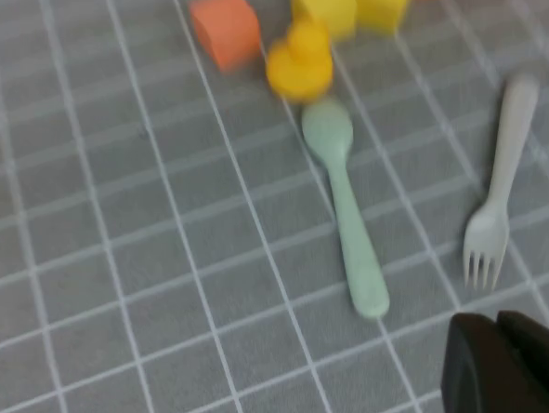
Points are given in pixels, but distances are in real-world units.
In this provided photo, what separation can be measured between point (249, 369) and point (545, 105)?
0.925ft

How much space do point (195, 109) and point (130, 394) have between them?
0.207 m

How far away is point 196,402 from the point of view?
13.65 inches

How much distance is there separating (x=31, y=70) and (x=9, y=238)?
139mm

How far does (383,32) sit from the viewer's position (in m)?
0.442

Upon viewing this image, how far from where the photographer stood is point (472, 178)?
394 mm

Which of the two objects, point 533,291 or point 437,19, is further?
point 437,19

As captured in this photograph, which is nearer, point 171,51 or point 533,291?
point 533,291

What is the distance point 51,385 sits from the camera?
1.161ft

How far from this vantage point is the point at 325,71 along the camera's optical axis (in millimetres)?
410

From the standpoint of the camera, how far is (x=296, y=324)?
361mm

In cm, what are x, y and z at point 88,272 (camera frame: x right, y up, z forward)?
(-12.5, -4.4, 37.9)

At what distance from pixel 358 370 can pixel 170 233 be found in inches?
6.05

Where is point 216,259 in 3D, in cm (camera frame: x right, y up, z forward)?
(-3.9, -3.6, 37.9)

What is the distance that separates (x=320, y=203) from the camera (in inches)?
15.39

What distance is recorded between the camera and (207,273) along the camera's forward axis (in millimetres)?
375

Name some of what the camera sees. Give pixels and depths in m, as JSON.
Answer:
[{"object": "yellow duck", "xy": [299, 62], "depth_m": 0.406}, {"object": "table", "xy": [113, 261], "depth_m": 0.381}, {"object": "orange cube", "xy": [224, 24], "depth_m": 0.406}, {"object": "grey fork", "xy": [497, 193], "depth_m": 0.386}, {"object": "mint green spoon", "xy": [345, 210], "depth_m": 0.384}]
